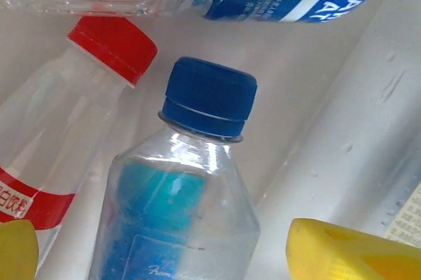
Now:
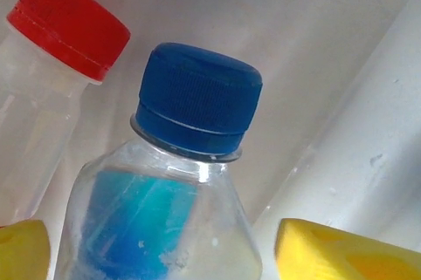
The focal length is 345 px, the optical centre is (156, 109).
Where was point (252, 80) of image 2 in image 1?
[250, 81]
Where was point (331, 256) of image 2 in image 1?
on the gripper
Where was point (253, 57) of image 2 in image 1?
[250, 70]
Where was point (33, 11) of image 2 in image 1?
[89, 31]
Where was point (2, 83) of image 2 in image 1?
[62, 84]
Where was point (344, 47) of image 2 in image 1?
[322, 63]
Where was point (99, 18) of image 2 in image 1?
[137, 37]
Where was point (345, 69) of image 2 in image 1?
[323, 81]
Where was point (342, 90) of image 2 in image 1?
[322, 98]
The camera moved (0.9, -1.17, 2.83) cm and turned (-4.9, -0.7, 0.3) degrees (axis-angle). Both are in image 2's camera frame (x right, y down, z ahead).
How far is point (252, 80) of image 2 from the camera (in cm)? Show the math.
Match in image 1: (250, 81)
Lens distortion: small
With the camera's turn undone = (250, 81) rotated by (4.9, 0.7, -0.3) degrees = (255, 50)
Parallax in y = 50 - 80 = -30 px
Pixels from centre = 50 - 109 = -59 px
Depth = (focal length * move down - pixels from centre * move ahead) / parallax = (345 * (-1.17) - (-59) * 2.83) / (-30) = (-403.65 - (-166.97)) / (-30) = -236.68 / (-30) = 7.9 cm
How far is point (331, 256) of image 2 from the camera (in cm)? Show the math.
Match in image 1: it moves with the camera, so can't triangulate
Depth by eye ≈ 6.9 cm
